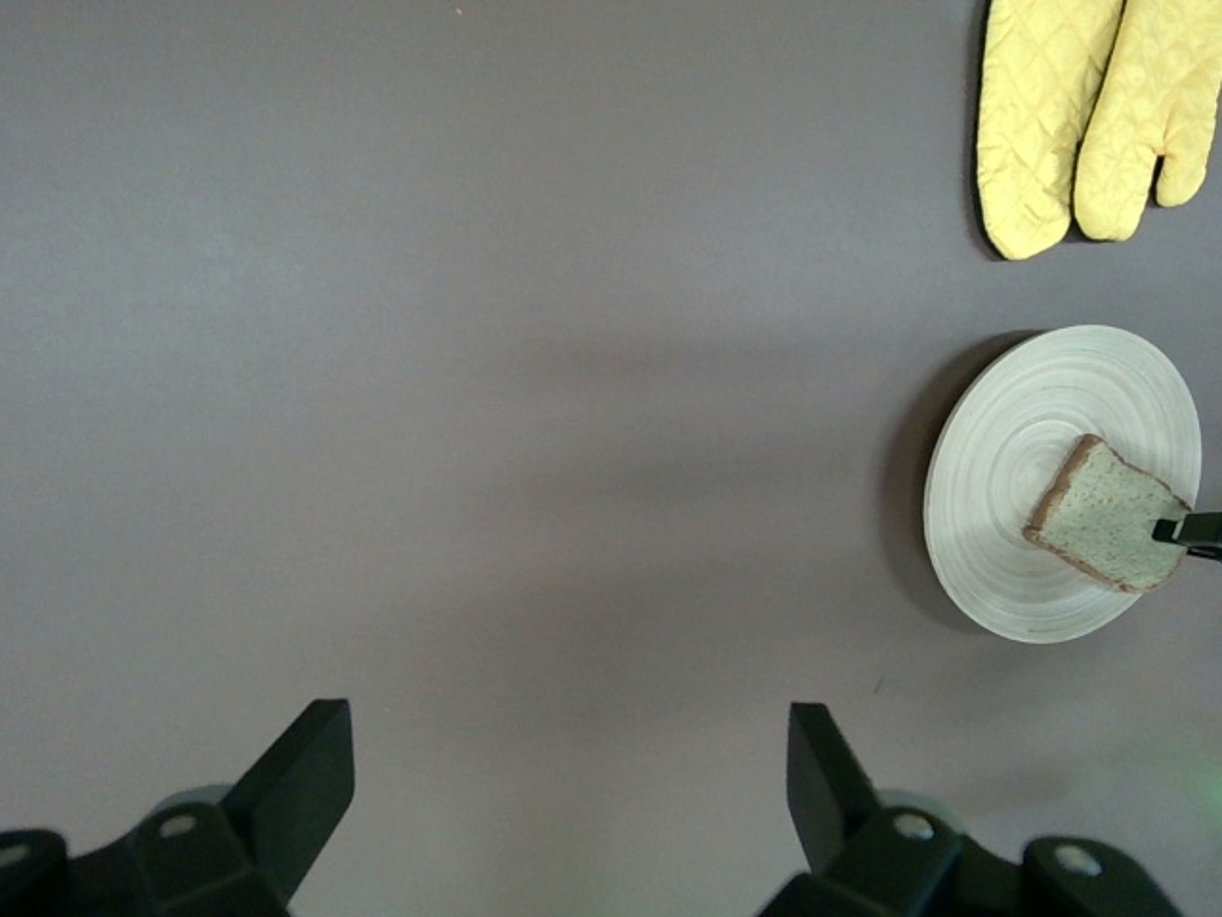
Query: Is the 46mm opening of the gripper wide enough for the bread @ x=1108, y=514?
[A] Yes
[B] No
Result: [B]
Query: Moving the mitts @ x=1089, y=115 toward the bread @ x=1108, y=514: up or down, as seen in the picture?
[A] down
[B] up
Result: [A]
Query: vertically in the picture, does the plate @ x=982, y=501 go down or up to reach the mitts @ x=1089, y=115?
[A] up
[B] down
Result: [A]
